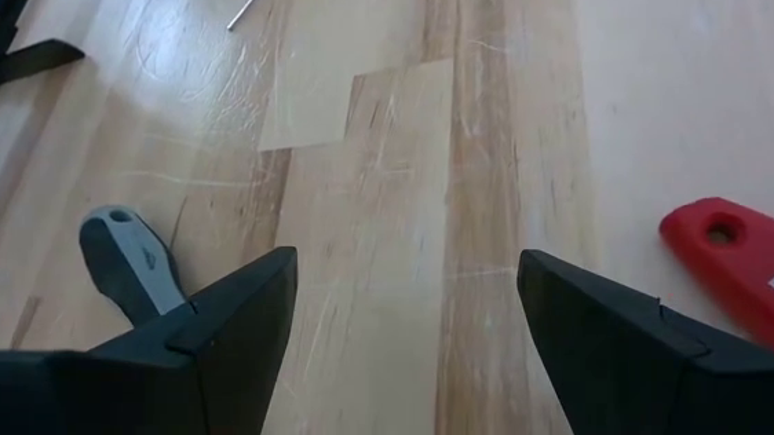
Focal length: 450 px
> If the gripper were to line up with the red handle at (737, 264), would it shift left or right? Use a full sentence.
Relative to my fingers, the red handle at (737, 264) is on my right.
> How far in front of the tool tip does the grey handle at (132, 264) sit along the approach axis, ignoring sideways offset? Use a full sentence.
To be level with the grey handle at (132, 264), the gripper must still advance 0.055 m.
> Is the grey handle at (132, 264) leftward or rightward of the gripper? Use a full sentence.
To line up with the grey handle at (132, 264), the gripper must shift left.
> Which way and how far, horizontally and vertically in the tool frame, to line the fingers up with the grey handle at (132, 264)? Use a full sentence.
It's 0.101 m left and 0.028 m down in the gripper's frame.
